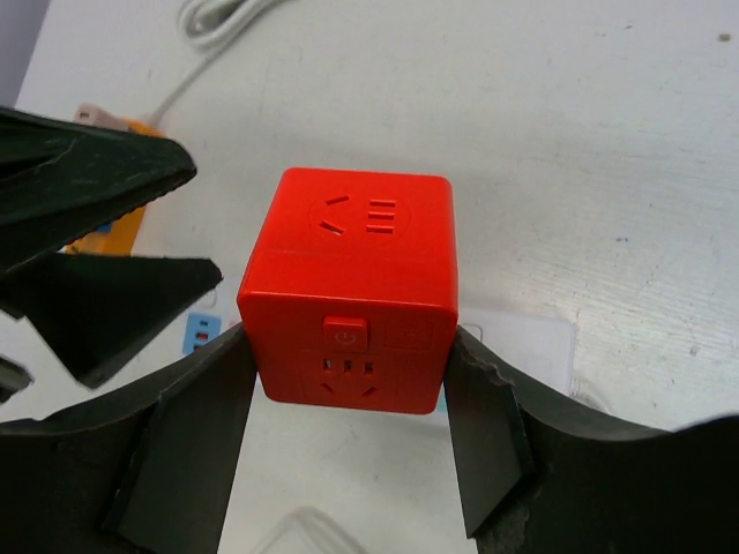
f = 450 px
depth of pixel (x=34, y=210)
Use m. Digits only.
0.116
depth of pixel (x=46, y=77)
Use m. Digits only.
0.537
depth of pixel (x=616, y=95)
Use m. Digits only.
0.300
